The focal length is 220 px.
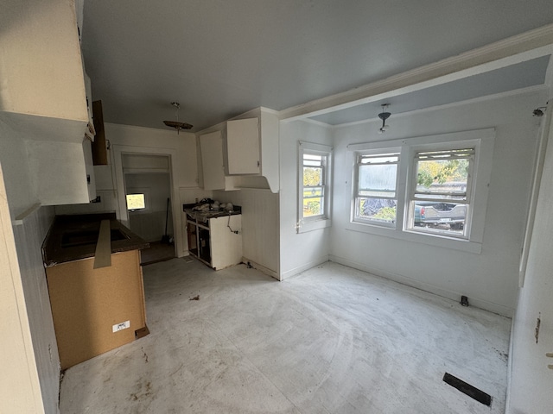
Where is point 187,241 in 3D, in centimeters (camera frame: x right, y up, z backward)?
(-175, -69, -423)

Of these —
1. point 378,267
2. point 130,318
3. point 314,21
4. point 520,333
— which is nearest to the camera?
point 314,21

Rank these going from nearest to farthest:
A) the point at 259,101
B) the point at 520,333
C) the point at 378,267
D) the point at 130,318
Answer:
1. the point at 520,333
2. the point at 130,318
3. the point at 259,101
4. the point at 378,267

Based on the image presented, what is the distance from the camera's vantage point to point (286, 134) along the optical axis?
3066 mm

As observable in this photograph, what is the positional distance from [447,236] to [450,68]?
6.38 feet

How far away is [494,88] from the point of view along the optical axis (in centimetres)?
209

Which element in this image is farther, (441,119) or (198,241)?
(198,241)

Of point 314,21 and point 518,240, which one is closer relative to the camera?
point 314,21

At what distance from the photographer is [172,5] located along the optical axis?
1.10 metres

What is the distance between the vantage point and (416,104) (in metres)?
2.58

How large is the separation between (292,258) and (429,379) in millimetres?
1999

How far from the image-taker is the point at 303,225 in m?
3.41

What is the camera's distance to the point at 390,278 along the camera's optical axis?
3.18 metres

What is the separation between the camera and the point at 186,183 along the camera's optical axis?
4.13 meters

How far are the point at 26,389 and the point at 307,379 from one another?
5.01ft

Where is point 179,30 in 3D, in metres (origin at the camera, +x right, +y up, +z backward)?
(-0.59, 1.06, -1.30)

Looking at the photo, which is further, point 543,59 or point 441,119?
point 441,119

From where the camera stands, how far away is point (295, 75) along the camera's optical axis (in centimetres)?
188

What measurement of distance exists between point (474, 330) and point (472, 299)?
0.55 metres

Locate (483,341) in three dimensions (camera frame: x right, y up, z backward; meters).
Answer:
(1.89, -1.23, -1.97)

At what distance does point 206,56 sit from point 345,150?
102 inches

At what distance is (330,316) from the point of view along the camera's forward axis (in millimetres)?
2332

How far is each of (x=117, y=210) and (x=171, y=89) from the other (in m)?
2.38
